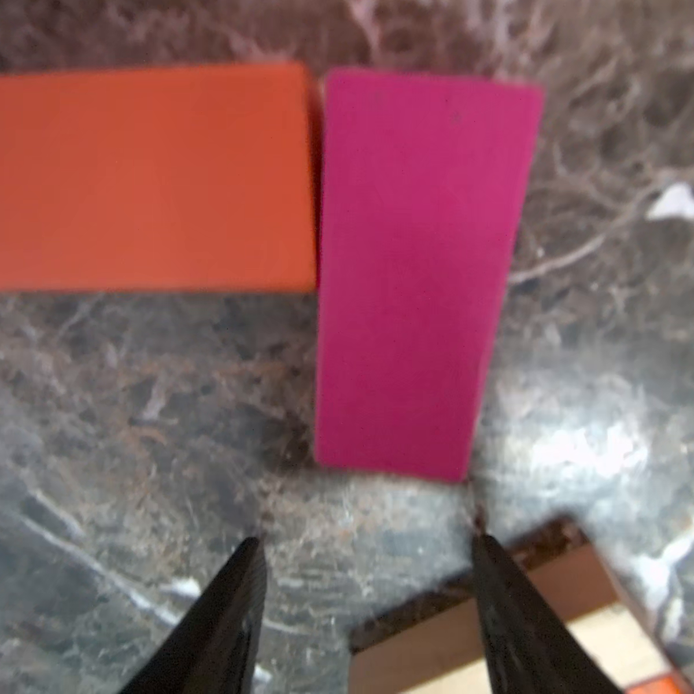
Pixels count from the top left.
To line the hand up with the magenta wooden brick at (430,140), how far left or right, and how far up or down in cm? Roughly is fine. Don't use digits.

right: one centimetre / up: nine centimetres

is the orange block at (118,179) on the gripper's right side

nope

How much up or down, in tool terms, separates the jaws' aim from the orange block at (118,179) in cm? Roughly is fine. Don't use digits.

up: eight centimetres

